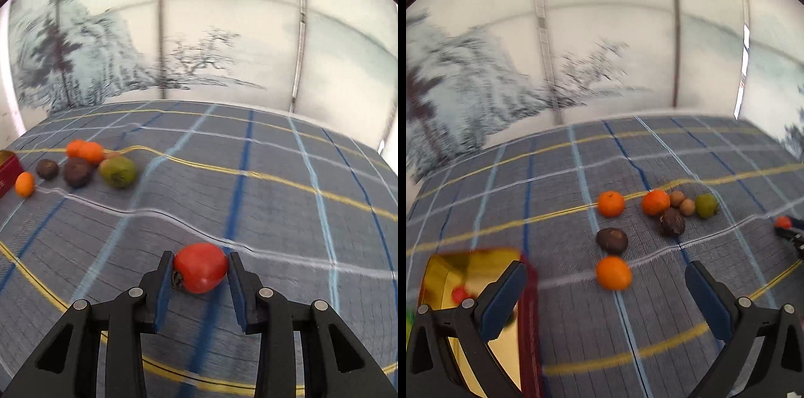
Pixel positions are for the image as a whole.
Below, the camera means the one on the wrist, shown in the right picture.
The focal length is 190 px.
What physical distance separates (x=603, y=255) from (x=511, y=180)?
264 mm

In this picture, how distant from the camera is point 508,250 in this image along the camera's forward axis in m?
0.192

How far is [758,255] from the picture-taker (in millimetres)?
205

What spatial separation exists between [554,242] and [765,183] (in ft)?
1.480

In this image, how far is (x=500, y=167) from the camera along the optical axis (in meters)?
0.410

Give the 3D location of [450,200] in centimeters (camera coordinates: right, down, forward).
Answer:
(-37.4, -0.1, 34.5)

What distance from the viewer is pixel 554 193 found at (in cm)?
32.6

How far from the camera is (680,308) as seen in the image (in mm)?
175

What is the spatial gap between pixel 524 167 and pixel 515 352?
1.191ft

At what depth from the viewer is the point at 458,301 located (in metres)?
0.162

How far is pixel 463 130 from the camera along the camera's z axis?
0.507 m

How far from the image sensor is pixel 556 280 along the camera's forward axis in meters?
0.214

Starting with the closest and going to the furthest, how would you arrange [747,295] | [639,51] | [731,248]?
[747,295], [731,248], [639,51]

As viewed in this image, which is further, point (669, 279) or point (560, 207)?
point (560, 207)

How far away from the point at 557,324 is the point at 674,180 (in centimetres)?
28.9

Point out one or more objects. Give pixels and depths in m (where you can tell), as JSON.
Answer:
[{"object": "tomato", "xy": [782, 221]}, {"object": "small red fruit", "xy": [460, 294], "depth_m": 0.169}, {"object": "green fruit", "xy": [706, 206], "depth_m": 0.246}, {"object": "orange", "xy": [613, 273], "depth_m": 0.186}, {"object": "painted folding screen", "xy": [577, 70], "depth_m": 0.547}, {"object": "gold tin", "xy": [454, 272], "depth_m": 0.215}]

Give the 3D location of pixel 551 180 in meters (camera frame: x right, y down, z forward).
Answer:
(-0.103, -0.036, 0.353)

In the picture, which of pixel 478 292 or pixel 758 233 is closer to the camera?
pixel 478 292
